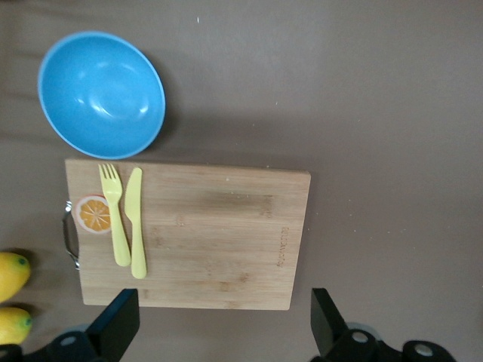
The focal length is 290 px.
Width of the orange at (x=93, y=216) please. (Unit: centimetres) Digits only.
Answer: 4.7
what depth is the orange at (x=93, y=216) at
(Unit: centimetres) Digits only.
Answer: 40.4
